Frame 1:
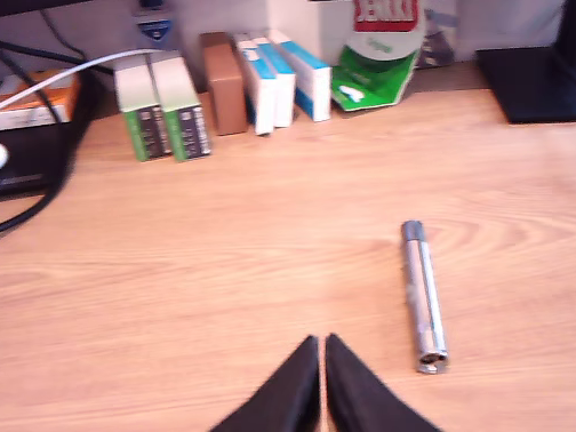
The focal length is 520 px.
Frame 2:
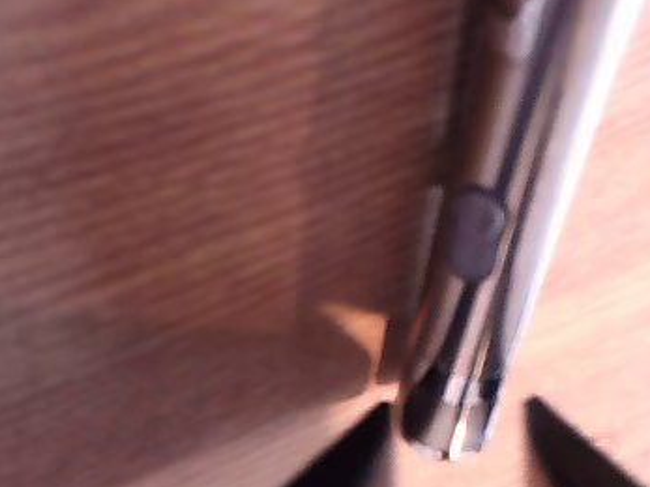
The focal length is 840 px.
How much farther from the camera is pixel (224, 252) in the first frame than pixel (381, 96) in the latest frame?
244 mm
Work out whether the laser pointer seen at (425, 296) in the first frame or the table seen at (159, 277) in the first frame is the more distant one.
the table
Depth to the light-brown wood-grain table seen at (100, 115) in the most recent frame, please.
roughly 99 mm
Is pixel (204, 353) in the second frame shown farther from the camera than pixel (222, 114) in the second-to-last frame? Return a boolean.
false
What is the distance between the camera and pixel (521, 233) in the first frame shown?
roughly 343 mm
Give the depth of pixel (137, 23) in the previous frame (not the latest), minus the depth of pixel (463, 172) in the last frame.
466 mm
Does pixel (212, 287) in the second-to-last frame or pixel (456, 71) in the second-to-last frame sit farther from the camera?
pixel (456, 71) in the second-to-last frame
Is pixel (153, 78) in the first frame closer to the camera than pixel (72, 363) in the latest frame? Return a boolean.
false
